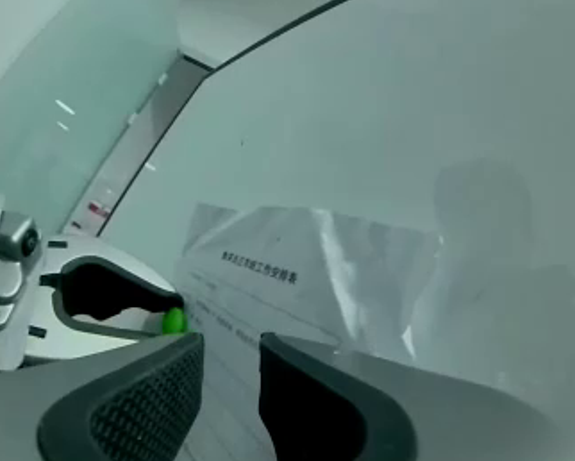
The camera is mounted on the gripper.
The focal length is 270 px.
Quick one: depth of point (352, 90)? About 0.199 m.
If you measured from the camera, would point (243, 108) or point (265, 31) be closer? Point (243, 108).
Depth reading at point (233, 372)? About 0.141 m.
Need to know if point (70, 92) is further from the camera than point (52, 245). Yes.
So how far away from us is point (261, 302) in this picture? About 0.153 m.
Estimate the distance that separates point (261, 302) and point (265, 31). About 2.140 m.
